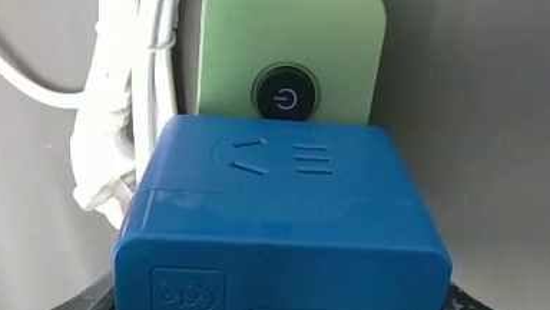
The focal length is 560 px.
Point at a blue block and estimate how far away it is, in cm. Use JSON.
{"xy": [284, 264], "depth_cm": 9.5}
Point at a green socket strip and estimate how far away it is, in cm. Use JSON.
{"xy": [281, 25], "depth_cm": 13.4}
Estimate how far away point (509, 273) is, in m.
0.16
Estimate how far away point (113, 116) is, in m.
0.22
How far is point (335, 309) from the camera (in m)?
0.10
